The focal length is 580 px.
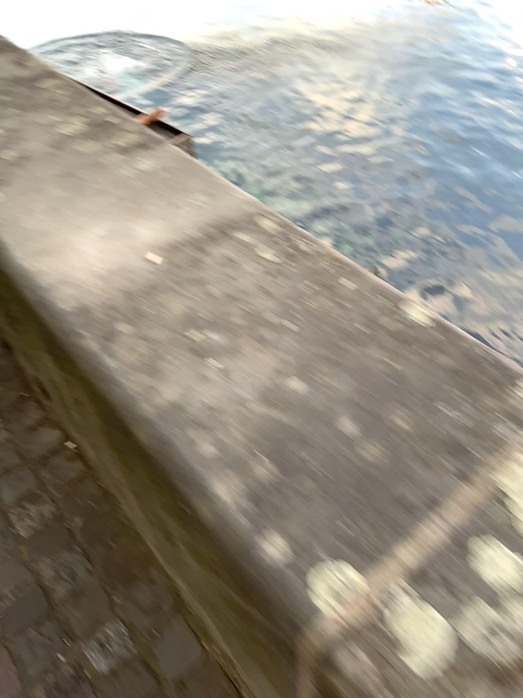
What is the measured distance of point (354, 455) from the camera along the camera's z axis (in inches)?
26.5

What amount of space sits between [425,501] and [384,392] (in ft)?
0.50

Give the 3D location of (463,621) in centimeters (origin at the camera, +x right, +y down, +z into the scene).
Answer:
(19, 25, 54)

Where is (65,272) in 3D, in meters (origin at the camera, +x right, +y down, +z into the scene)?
(-0.32, -0.12, 0.95)

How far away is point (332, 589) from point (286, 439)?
18cm

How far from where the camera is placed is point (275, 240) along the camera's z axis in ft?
3.17

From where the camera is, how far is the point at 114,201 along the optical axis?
1.10 m

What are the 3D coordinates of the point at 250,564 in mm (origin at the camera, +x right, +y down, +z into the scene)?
(-12, 226, 607)

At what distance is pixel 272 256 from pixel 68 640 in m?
0.90

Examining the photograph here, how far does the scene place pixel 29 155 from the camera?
1256 mm

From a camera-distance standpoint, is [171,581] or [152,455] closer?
[152,455]

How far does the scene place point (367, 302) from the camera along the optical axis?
849 millimetres

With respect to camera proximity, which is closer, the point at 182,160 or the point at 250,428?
the point at 250,428

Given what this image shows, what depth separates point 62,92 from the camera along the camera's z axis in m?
1.49

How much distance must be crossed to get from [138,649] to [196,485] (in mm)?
717

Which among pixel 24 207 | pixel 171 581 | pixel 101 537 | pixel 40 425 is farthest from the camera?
pixel 40 425

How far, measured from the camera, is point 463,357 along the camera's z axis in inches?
30.1

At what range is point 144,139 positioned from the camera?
1.27 metres

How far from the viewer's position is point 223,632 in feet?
3.41

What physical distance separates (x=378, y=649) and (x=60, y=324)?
2.01 feet

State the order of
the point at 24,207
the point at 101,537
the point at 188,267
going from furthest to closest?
the point at 101,537 → the point at 24,207 → the point at 188,267

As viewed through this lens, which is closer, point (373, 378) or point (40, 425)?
point (373, 378)

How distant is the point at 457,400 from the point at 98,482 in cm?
103
